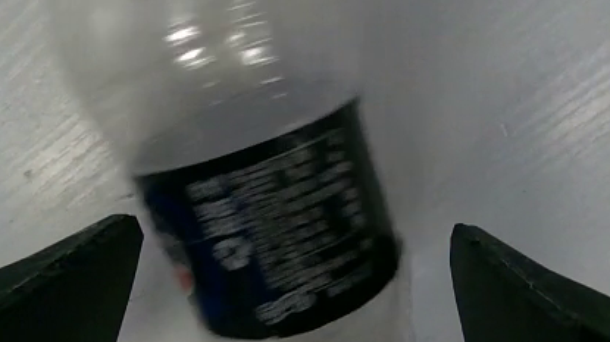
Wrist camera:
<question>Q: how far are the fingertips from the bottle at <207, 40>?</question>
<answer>5.7 cm.</answer>
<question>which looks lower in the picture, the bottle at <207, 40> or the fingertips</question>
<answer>The fingertips.</answer>
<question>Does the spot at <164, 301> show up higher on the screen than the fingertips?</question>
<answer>No.</answer>
